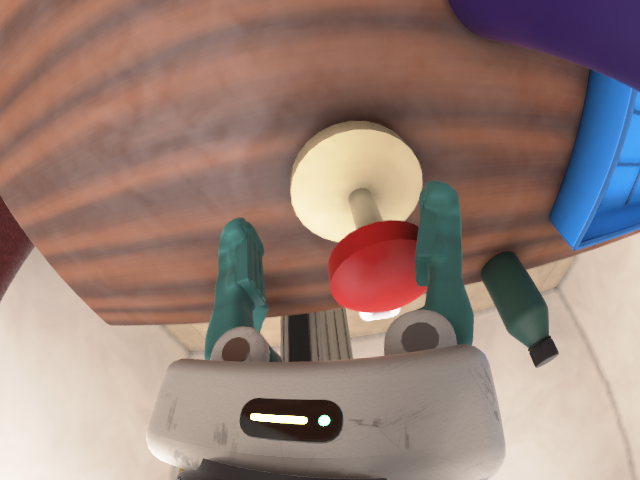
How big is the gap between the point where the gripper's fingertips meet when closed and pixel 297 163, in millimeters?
60

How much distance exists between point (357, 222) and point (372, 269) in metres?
0.046

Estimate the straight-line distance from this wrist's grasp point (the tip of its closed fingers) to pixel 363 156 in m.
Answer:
0.052

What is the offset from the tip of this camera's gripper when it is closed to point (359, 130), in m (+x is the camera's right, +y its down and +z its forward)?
(0.015, -0.052, 0.025)

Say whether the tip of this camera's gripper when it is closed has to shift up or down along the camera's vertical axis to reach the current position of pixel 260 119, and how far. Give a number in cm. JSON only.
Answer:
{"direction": "up", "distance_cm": 6.6}

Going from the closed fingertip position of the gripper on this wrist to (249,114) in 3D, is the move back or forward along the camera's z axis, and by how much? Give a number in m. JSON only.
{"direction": "forward", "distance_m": 0.036}

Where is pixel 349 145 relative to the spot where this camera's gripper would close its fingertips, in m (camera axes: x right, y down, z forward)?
(0.010, -0.043, 0.027)

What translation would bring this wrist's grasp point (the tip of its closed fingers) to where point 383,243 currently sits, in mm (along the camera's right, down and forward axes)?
(18, 11, -16)

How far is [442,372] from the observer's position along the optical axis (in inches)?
1.58

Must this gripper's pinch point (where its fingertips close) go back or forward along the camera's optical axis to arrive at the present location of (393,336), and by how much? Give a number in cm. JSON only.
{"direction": "back", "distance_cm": 5.9}

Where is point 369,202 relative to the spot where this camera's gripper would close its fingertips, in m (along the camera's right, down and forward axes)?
(0.021, -0.012, 0.033)

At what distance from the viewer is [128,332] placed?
131.3cm

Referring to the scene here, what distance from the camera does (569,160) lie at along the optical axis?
0.606ft

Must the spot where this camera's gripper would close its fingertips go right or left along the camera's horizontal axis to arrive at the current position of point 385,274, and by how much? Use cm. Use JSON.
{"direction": "right", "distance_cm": 2.0}

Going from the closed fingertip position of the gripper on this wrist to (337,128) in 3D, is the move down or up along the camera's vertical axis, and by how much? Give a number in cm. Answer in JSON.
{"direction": "up", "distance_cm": 5.6}

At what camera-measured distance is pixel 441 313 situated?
2.62 inches

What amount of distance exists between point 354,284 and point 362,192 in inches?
2.70

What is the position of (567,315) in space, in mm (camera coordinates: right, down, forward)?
(2063, 629, 1603)

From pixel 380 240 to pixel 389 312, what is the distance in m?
0.060

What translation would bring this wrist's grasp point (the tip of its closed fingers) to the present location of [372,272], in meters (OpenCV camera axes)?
(0.014, 0.023, -0.012)
